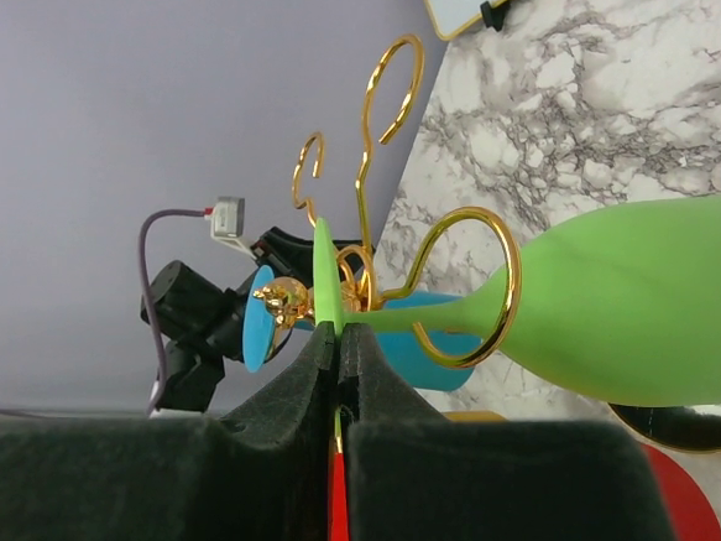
Estimate how far from the lens the bowl at (x=688, y=428) is. 13.5 inches
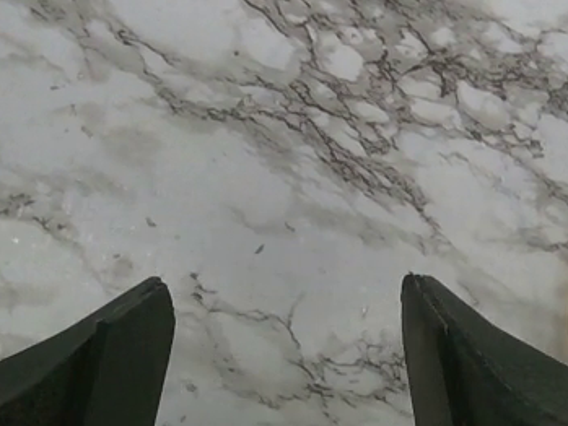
Estimate how far from the lens the marble table at (x=279, y=56) is. 13.6 inches
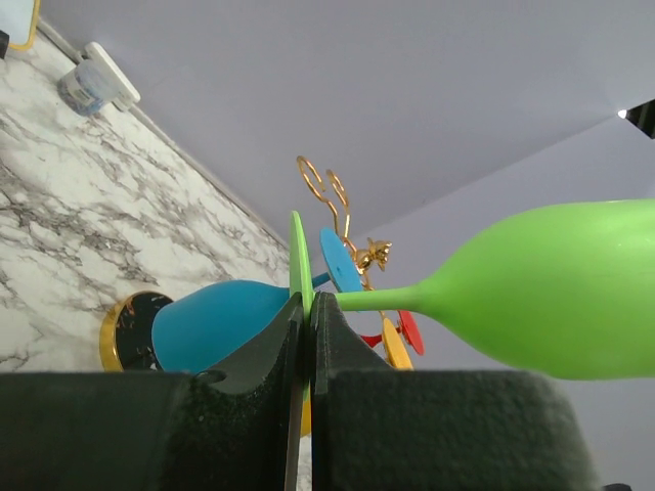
Estimate how far from the lens the point at (x=534, y=175) is. 40.6 inches
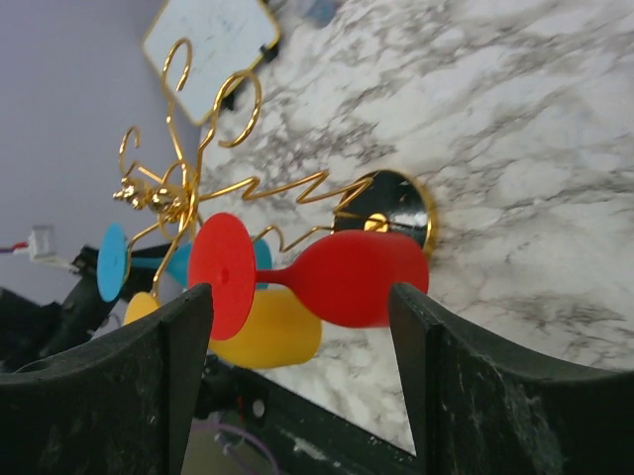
Estimate how far from the lens the point at (x=99, y=261) is. 15.4 inches
